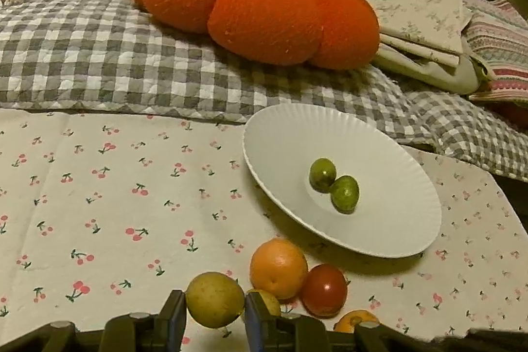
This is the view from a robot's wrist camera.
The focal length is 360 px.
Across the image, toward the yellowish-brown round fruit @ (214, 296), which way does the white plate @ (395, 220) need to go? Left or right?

left

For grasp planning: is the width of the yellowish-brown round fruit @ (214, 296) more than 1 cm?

yes

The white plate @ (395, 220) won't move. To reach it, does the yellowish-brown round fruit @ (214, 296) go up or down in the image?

up

